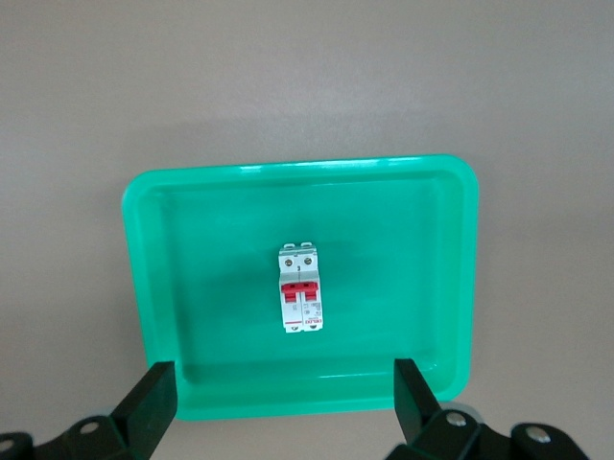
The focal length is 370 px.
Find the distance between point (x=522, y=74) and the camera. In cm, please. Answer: Close to 34.9 centimetres.
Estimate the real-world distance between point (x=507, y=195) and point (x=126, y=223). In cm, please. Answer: It's about 37.3 centimetres.
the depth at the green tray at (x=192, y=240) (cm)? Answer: The green tray at (x=192, y=240) sits about 37.8 centimetres away.
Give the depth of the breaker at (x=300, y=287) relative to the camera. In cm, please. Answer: Looks like 31.5 centimetres.
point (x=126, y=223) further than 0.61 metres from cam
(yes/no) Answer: no
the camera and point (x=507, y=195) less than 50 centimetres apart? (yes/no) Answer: yes
